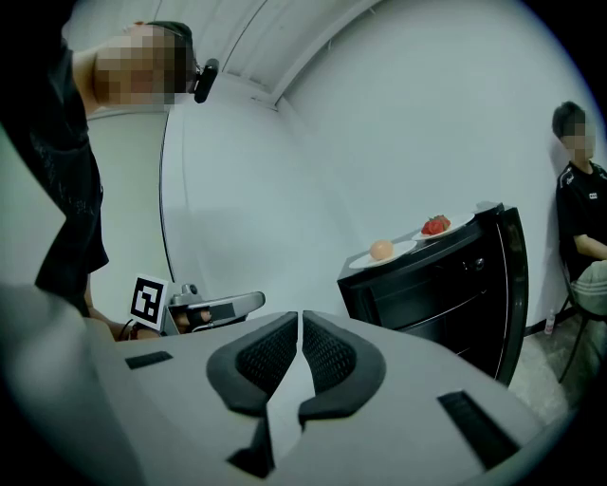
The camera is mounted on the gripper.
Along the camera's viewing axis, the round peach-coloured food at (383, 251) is 27.3 cm out.
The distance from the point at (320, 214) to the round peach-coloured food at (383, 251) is 74.8 cm.
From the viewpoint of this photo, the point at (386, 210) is 81.5 cm away.
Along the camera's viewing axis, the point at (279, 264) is 65.0 cm out.
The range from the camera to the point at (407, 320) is 48.4 cm.
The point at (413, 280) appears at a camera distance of 44.9 cm.
